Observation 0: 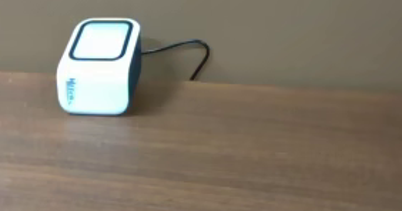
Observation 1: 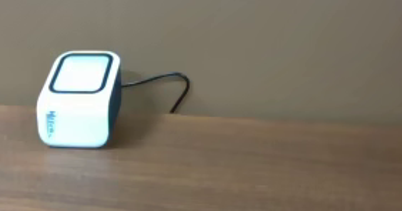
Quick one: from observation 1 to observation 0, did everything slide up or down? Up.
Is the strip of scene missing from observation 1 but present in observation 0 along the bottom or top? Bottom.
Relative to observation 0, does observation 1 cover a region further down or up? Up.
